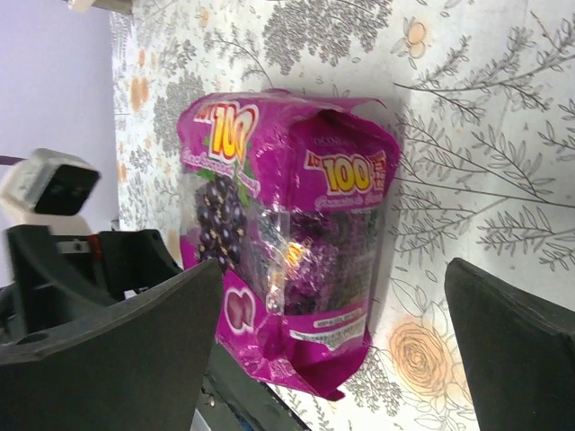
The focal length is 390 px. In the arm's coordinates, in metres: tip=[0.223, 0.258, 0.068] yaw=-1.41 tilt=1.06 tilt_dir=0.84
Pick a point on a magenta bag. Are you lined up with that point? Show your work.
Magenta bag: pixel (290, 162)
Spot straight below the gripper: (432, 245)
Gap right in the image ≈ -0.025 m
Gap up in the image ≈ 0.040 m
Image right, in the arm's axes = (cos(yaw), sin(yaw)) = (cos(-1.41), sin(-1.41)) = (0.160, -0.987)
Image up, in the arm's axes = (-sin(yaw), cos(yaw)) = (0.987, 0.160)
Move = gap right × image right + gap up × image up = -0.025 × (0.160, -0.987) + 0.040 × (0.987, 0.160) = (0.035, 0.031) m
Goal = tip + move = (0.223, 0.258) + (0.035, 0.031) = (0.258, 0.289) m
Distance to move = √(0.035² + 0.031²) = 0.047 m
Lined up (within 0.02 m)? 0.047 ≥ 0.02, so no
